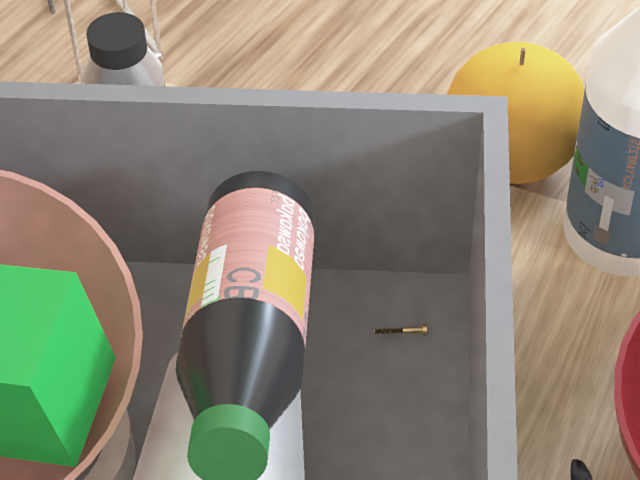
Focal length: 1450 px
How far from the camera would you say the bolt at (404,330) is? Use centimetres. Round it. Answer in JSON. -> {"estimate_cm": 73}
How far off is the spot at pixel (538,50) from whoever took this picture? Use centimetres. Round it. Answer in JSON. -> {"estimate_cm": 77}
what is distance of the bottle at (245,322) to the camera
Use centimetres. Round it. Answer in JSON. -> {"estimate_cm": 57}
